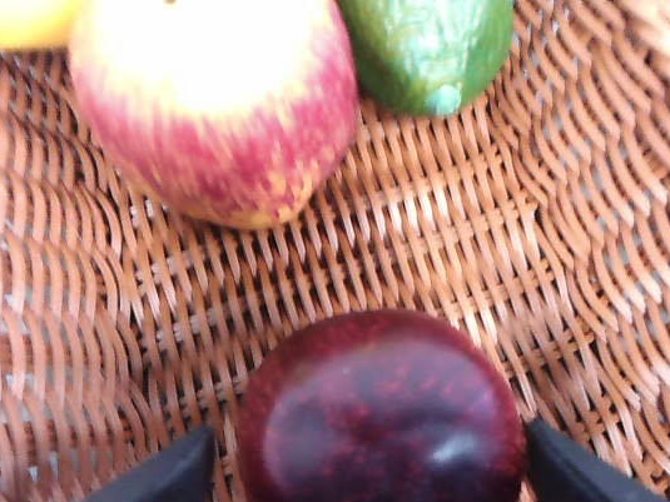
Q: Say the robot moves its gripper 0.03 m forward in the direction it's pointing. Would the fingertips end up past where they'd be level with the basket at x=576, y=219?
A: No
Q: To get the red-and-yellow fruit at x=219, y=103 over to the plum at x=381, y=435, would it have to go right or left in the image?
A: right
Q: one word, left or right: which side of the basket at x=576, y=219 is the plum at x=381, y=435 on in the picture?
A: left
